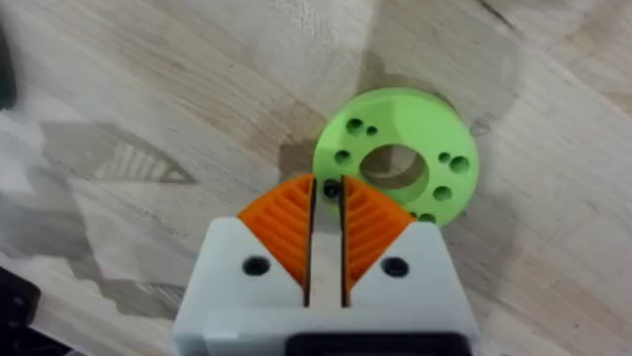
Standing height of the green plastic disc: 0.03 meters
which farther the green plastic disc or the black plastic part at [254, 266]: The green plastic disc
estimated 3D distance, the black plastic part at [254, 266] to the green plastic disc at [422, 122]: 0.11 meters
